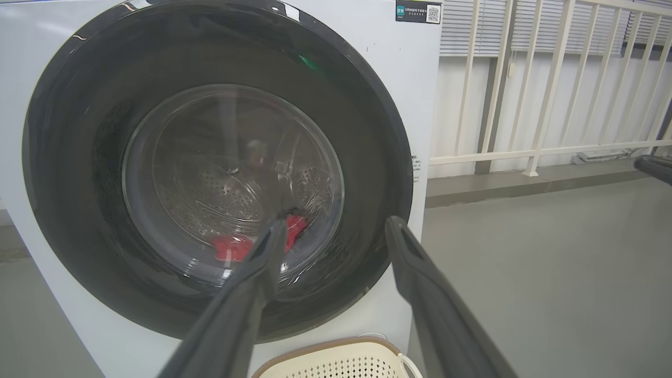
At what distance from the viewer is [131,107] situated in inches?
11.17

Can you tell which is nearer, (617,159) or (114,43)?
(114,43)

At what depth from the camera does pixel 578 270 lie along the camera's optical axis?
887 mm

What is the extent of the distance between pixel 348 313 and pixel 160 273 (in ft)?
1.090

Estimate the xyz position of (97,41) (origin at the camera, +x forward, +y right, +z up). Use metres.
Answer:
(0.234, -0.235, 0.160)

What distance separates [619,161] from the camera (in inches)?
67.93

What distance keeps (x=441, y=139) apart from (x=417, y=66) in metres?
1.342

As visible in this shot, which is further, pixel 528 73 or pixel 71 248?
pixel 528 73

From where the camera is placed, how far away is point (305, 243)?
45.8 centimetres

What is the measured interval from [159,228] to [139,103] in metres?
0.192

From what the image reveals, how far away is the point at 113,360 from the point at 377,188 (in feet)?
1.770

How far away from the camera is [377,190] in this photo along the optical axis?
366 mm

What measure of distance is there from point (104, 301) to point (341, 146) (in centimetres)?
40.1

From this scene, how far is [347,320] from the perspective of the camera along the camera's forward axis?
509mm

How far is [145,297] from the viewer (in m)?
0.361

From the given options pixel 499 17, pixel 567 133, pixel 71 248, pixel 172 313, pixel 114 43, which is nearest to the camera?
pixel 114 43

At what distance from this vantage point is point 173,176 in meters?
0.391

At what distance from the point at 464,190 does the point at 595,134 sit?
1.125m

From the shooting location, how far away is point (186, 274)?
1.318ft

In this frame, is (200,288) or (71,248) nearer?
(71,248)

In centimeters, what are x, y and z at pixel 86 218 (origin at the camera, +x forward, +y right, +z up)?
(31.5, -32.4, -1.9)

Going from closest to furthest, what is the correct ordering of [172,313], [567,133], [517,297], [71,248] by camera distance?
[71,248]
[172,313]
[517,297]
[567,133]

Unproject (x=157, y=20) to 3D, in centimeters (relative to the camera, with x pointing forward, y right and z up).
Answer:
(23.9, -17.7, 18.0)
